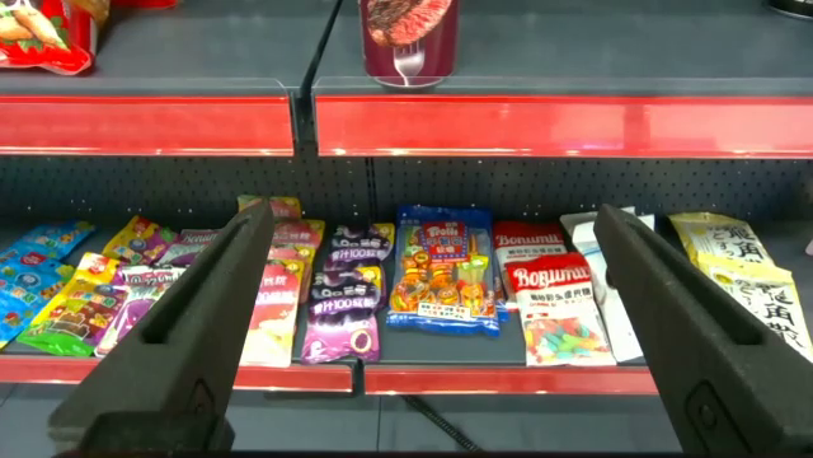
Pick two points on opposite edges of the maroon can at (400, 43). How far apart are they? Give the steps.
True size: about 6.1 cm
Edge pixels: (363, 43), (455, 43)
Size in the image = 455 - 363 = 92 px
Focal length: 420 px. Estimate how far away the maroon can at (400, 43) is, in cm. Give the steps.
Distance from the camera = focal length * true size / size in the image = 420 * 6.1 / 92 = 27.8 cm
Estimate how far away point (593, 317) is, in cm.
61.8
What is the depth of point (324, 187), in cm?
75.8
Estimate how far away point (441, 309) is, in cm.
61.5
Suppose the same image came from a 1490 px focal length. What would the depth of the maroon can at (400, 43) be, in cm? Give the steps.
Distance from the camera = focal length * true size / size in the image = 1490 * 6.1 / 92 = 98.8 cm
